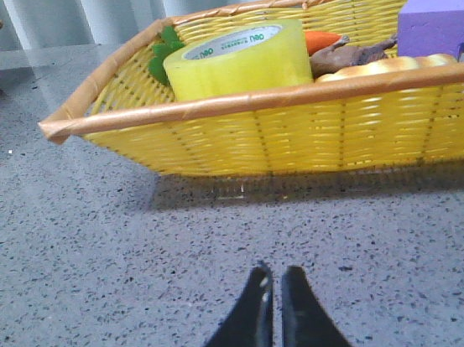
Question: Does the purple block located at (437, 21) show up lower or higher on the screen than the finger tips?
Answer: Higher.

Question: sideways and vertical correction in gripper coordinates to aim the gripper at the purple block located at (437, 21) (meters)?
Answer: 0.132 m right and 0.077 m up.

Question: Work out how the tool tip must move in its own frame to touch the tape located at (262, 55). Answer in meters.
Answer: 0.004 m left, 0.055 m up and 0.200 m forward.

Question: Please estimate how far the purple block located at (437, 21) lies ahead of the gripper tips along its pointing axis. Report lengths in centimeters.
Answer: 24.6 cm.

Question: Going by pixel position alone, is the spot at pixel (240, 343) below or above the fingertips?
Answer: Below.

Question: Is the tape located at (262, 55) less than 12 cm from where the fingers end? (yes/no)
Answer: No.

